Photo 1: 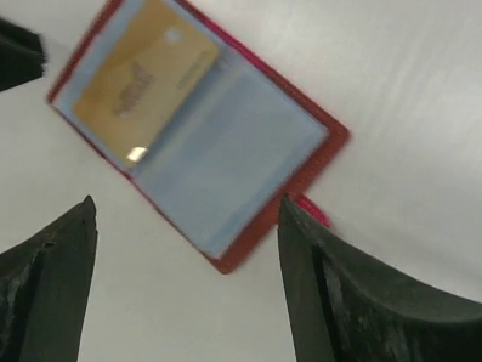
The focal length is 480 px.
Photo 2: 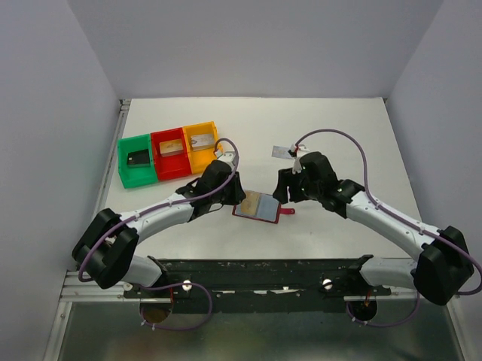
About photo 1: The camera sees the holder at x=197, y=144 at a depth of 26.6 cm.
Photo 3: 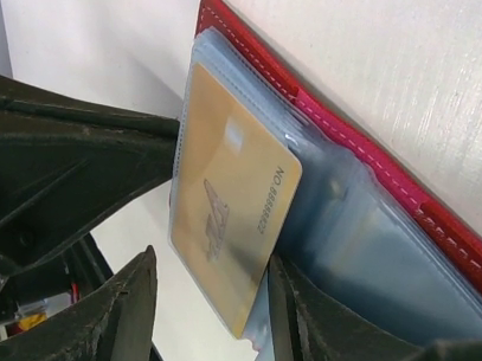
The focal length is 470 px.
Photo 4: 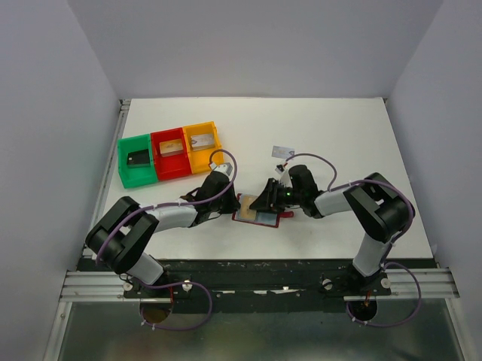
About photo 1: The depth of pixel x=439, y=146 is 23.6 cm.
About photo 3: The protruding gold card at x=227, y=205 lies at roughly 14.9 cm from the camera.
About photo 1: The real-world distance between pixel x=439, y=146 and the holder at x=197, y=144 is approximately 12.4 cm.
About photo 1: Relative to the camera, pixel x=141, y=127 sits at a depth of 26.8 cm.
